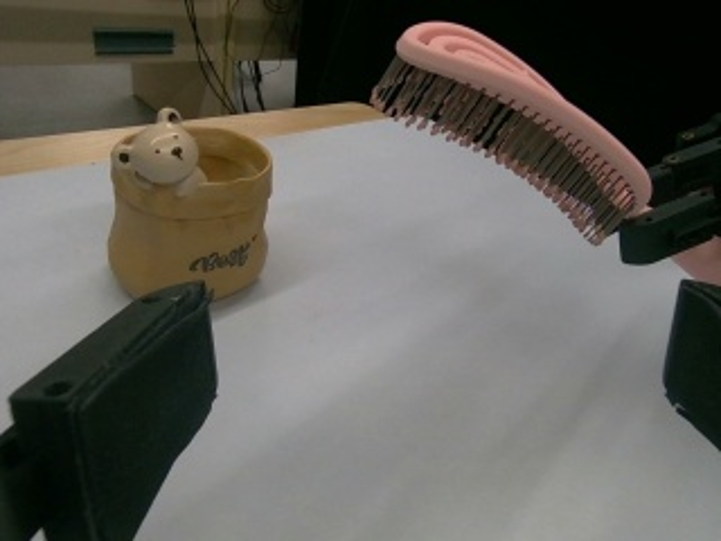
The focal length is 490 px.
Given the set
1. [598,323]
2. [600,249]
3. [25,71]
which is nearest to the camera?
[598,323]

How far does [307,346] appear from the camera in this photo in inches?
10.77

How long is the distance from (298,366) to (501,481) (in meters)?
0.12

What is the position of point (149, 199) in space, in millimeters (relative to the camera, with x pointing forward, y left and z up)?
(231, 97, 33)

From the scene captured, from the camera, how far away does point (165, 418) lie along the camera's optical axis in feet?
0.25

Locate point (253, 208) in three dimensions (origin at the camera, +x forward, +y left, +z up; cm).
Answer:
(26.1, 5.6, 3.3)

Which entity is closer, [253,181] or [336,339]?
[253,181]

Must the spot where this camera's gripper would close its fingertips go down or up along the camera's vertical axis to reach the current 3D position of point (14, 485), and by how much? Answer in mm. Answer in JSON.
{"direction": "down", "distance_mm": 17}

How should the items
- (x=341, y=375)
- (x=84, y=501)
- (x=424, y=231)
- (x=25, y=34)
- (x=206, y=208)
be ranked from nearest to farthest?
(x=84, y=501)
(x=206, y=208)
(x=341, y=375)
(x=424, y=231)
(x=25, y=34)

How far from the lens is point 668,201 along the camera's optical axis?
216 mm

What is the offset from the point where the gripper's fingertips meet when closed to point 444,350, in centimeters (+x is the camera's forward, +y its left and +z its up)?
(17.9, -3.5, -4.1)

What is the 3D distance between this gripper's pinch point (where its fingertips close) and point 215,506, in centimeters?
13.9

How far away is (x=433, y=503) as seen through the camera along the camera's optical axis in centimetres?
21.3

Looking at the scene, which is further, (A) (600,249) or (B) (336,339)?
(A) (600,249)

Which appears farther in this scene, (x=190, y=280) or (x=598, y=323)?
(x=598, y=323)

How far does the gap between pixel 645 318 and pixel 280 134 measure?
1.303 feet

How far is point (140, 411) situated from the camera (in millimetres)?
71

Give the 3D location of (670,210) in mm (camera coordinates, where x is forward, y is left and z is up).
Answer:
(195, -129, 25)

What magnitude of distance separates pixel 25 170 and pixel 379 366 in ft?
1.03

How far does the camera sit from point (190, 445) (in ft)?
0.70

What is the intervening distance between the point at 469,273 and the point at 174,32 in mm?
1393

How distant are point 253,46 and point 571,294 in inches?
60.16

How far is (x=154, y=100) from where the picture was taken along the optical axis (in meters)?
1.90

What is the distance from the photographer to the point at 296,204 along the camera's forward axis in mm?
392

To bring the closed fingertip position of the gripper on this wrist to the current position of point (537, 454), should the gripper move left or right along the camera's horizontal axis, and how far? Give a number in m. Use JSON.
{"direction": "right", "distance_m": 0.074}

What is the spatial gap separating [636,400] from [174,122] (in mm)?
300

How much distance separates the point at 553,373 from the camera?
295 mm
